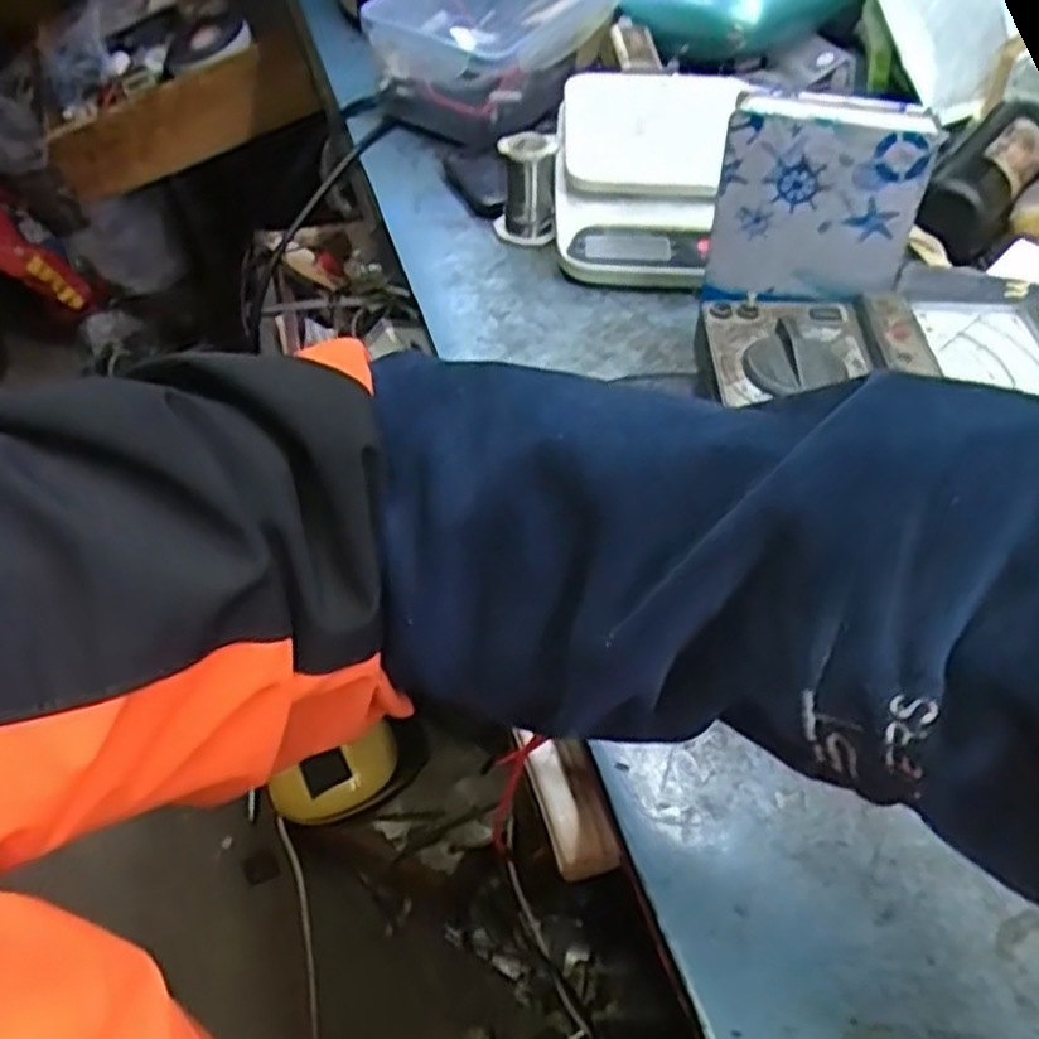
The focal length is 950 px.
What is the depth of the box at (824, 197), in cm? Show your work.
Opposite edges: (717, 196), (923, 196)
Physical size ≈ 10.4 cm
Size in the image = 923 - 717 = 206 px
Depth = focal length × physical size / size in the image = 950 × 10.4 / 206 = 48.0 cm
